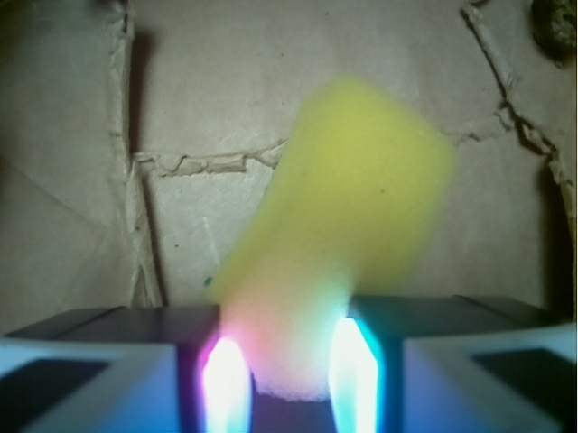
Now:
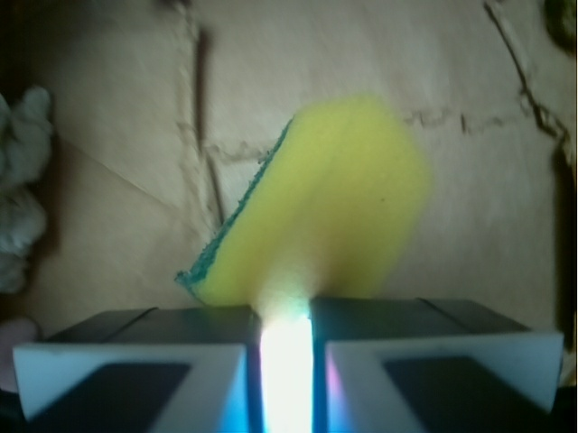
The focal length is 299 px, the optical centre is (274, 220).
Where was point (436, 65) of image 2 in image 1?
[404, 74]
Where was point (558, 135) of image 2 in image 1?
[544, 152]
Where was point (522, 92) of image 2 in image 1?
[502, 105]
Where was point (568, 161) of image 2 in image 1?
[556, 181]
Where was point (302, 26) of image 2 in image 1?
[256, 30]
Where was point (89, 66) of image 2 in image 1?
[23, 69]
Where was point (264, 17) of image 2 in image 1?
[214, 19]
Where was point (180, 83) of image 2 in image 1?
[114, 87]
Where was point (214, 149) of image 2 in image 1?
[150, 162]
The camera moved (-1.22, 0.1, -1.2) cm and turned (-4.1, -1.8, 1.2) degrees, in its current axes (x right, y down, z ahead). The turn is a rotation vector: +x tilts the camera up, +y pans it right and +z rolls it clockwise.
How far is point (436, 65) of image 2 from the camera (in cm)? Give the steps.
Match in image 1: (404, 74)
Lens distortion: too large to triangulate
Depth ≈ 8.7 cm
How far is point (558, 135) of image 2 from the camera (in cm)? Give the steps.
Match in image 1: (544, 152)
Lens distortion: too large to triangulate
Depth ≈ 8.5 cm
